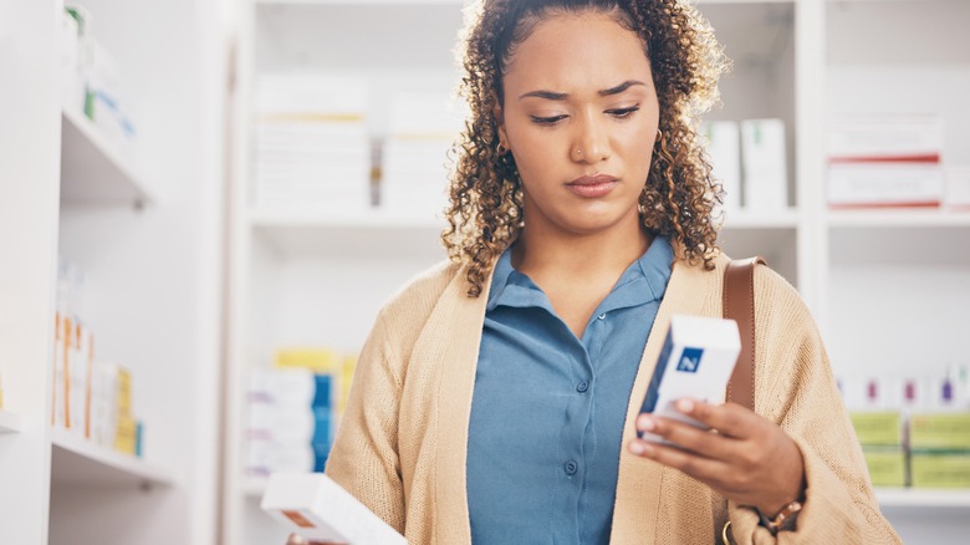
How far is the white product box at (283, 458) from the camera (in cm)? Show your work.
Endpoints: (244, 459), (313, 459)
Physical size ≈ 14.1 cm
Size in the image = 313 − 244 = 69 px
Focal length ≈ 1390 px
Distance = focal length × physical size / size in the image = 1390 × 14.1 / 69 = 284.0 cm
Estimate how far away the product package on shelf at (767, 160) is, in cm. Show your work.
Endpoints: (762, 118), (766, 213)
Physical size ≈ 19.5 cm
Size in the image = √((766 − 762)² + (213 − 118)²) = 95 px
Distance = focal length × physical size / size in the image = 1390 × 19.5 / 95 = 285.3 cm
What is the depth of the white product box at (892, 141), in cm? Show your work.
Endpoints: (826, 137), (942, 138)
Physical size ≈ 24.0 cm
Size in the image = √((942 − 826)² + (138 − 137)²) = 116 px
Distance = focal length × physical size / size in the image = 1390 × 24.0 / 116 = 287.6 cm
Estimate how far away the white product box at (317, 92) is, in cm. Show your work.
Endpoints: (256, 94), (367, 95)
Physical size ≈ 23.6 cm
Size in the image = √((367 − 256)² + (95 − 94)²) = 111 px
Distance = focal length × physical size / size in the image = 1390 × 23.6 / 111 = 295.5 cm
